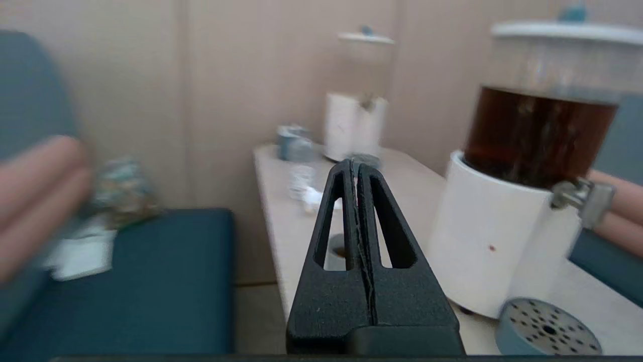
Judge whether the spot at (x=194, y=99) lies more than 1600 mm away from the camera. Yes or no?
No
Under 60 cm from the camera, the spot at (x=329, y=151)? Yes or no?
No
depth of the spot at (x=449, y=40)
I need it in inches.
55.7 in
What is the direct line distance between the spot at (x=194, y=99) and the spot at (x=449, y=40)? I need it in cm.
109.3 cm
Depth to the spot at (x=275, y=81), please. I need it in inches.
49.8 in
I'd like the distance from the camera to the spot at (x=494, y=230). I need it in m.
0.475 m
